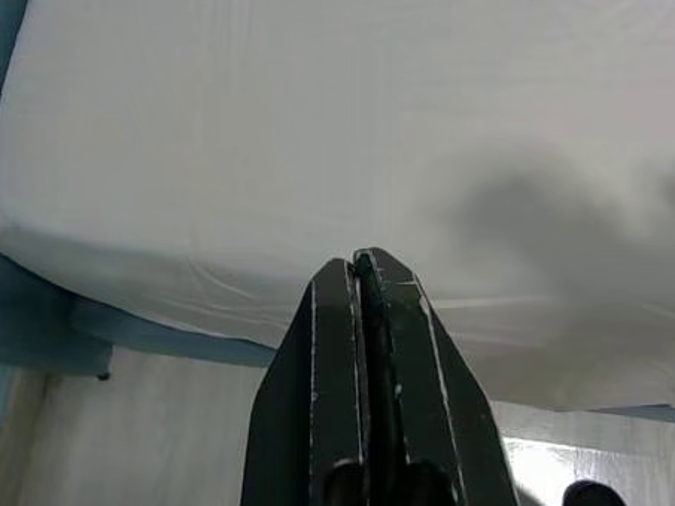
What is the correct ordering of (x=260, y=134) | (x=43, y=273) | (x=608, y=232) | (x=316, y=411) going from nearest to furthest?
1. (x=316, y=411)
2. (x=608, y=232)
3. (x=260, y=134)
4. (x=43, y=273)

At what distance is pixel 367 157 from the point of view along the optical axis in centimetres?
38.7

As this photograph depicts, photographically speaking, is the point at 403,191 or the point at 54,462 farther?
the point at 54,462

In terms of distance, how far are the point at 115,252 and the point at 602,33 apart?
351 mm

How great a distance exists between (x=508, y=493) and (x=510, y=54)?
0.38m

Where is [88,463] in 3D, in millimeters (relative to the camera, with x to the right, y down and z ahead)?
(-318, 269, 787)

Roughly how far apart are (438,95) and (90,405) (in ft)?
2.09

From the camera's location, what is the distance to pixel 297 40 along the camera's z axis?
16.56 inches

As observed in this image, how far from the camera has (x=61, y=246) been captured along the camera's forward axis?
426mm

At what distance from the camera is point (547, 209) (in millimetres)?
362

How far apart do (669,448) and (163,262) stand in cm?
62.7

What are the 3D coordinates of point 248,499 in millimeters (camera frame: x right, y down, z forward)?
(-10, 27, 68)

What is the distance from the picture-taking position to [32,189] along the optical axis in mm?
415

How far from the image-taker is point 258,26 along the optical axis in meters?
0.43

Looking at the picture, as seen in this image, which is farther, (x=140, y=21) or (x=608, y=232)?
(x=140, y=21)

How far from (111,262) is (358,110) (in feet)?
0.66

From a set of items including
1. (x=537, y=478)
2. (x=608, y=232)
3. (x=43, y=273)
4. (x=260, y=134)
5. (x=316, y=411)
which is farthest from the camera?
(x=537, y=478)

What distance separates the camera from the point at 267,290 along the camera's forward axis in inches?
15.80

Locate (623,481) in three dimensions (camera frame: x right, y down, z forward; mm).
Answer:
(322, 257, 718)

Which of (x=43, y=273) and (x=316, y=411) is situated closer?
(x=316, y=411)

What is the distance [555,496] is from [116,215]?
1.911ft

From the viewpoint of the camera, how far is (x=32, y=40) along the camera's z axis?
0.45m

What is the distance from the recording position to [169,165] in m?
0.40
